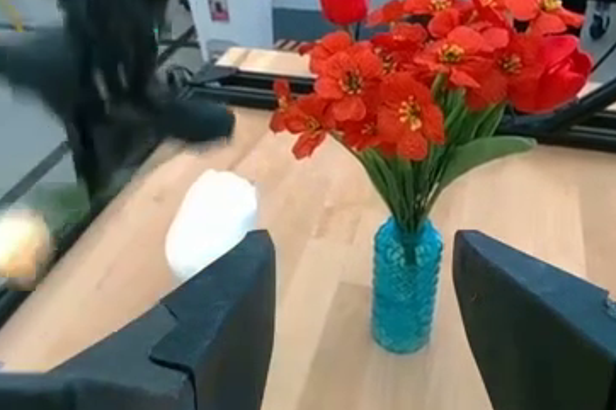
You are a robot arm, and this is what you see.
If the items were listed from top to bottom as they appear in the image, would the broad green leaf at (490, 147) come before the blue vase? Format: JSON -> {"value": "yes"}
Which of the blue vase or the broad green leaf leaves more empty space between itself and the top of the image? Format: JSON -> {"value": "the blue vase"}
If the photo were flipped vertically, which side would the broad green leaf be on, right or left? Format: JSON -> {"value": "right"}
